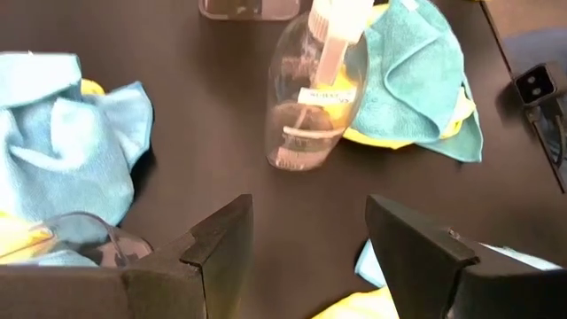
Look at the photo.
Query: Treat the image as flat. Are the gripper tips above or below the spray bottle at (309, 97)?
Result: below
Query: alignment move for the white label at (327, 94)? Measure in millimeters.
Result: right: 17 mm, then up: 33 mm
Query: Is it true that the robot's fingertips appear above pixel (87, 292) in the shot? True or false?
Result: true
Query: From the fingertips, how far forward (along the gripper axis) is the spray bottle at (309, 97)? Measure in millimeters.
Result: 103 mm
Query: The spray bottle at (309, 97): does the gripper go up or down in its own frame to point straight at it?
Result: up
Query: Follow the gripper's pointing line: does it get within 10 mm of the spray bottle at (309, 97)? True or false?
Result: false
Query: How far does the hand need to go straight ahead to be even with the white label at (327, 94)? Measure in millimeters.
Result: 96 mm
